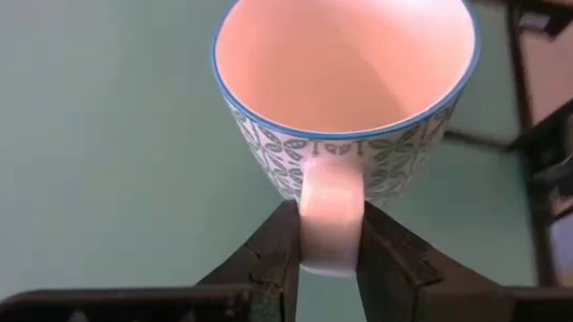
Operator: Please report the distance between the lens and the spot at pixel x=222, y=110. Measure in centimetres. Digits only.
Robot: 29
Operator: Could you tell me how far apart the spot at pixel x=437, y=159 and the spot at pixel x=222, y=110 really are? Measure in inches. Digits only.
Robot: 7
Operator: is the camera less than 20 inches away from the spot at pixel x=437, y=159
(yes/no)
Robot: yes
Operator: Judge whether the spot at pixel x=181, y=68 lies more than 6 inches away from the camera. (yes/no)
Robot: yes
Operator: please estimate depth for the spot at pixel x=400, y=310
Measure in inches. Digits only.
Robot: 3
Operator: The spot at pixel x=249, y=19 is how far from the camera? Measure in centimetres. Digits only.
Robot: 13
